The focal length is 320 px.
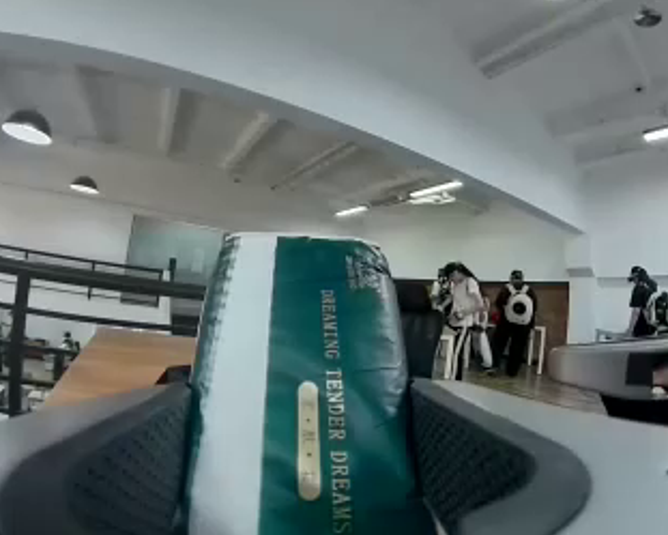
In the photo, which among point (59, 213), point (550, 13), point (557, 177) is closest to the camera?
point (550, 13)

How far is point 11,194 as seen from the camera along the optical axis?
15.295 ft

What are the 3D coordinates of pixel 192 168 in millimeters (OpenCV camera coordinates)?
(-3070, -2128, 6407)

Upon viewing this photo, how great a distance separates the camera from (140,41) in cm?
132.7

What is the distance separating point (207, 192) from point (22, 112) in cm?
461.0

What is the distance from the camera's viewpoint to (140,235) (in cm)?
613.7

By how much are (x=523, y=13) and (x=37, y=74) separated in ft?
20.302

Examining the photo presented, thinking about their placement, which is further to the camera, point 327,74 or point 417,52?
point 417,52

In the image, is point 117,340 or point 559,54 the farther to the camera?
point 559,54

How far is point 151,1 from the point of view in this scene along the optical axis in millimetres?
1341

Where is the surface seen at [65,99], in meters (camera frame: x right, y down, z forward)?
(-4.334, -2.657, 3.796)

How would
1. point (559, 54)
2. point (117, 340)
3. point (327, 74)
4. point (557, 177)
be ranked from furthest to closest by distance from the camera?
1. point (557, 177)
2. point (559, 54)
3. point (327, 74)
4. point (117, 340)

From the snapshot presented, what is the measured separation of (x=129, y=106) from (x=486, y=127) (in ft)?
16.910

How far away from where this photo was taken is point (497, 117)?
3082mm

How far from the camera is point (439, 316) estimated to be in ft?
6.183

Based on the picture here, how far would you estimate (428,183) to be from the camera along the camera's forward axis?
6021mm

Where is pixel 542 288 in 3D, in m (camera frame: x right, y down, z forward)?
(3.403, 0.404, 4.936)

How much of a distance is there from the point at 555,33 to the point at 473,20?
82.4cm

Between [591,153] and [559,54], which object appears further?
[591,153]

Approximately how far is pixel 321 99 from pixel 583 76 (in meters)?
3.260

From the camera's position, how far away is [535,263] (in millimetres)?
5020

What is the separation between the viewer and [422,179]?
597.1 cm

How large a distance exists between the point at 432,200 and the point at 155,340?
204.81 inches
